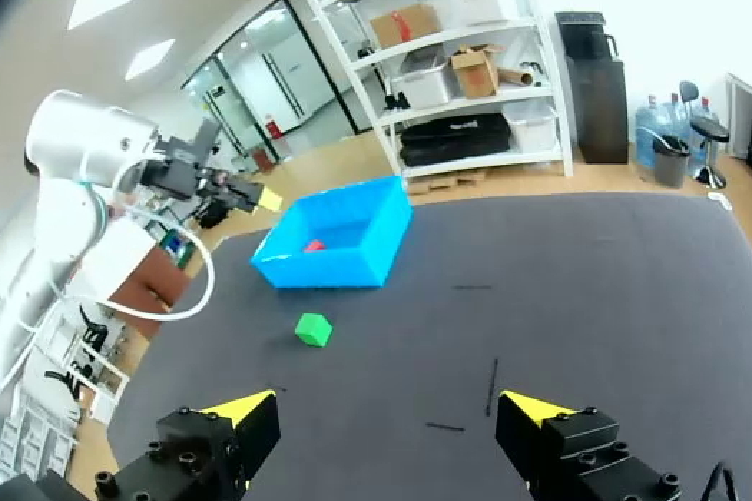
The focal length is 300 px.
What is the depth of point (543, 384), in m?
0.24
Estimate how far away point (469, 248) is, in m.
0.39
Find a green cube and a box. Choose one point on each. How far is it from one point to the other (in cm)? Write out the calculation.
Green cube: pixel (311, 332), depth ≈ 36.0 cm
Box: pixel (351, 252), depth ≈ 35.8 cm
Gap in the image plane ≈ 10.9 cm
Depth gap = 36.0 − 35.8 = 0.2 cm
Straight-line distance = √(gap in the image plane² + depth gap²) = √(10.9² + 0.2²) = 10.9 cm
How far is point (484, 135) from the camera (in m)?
1.60
